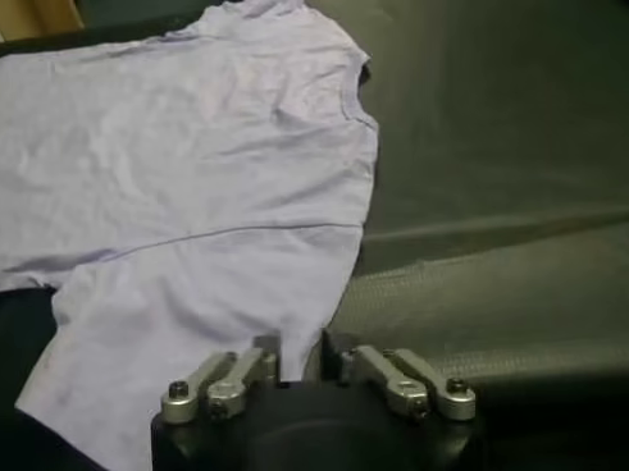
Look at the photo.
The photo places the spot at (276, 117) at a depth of 15.0 inches.
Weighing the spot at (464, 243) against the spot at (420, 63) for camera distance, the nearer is the spot at (464, 243).
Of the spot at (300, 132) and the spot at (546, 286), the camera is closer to the spot at (546, 286).
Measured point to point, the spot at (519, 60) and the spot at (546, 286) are 9.6 inches apart.
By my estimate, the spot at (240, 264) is 11.2 inches from the camera.
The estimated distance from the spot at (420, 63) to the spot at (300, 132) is 5.9 inches.
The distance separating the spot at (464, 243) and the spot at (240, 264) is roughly 5.8 inches.
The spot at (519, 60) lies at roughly 15.9 inches from the camera.
